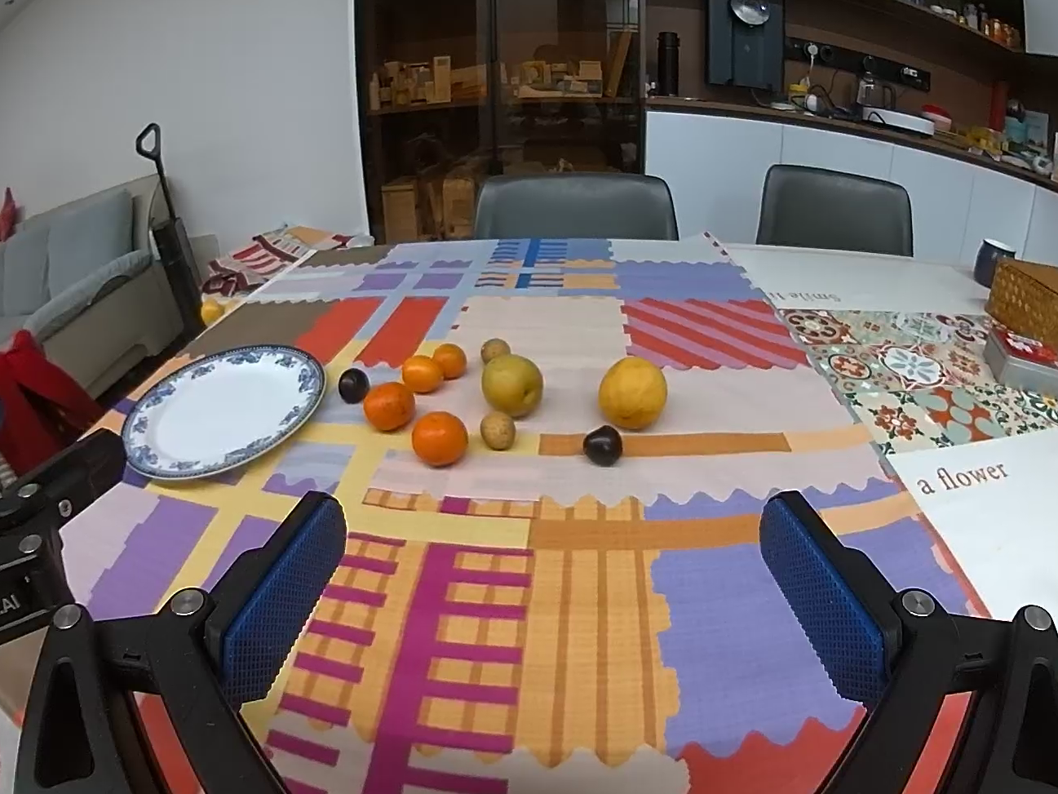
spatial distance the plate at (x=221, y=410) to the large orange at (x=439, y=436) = 24.1 cm
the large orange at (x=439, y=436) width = 4.1 cm
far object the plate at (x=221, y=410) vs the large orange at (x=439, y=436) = the plate
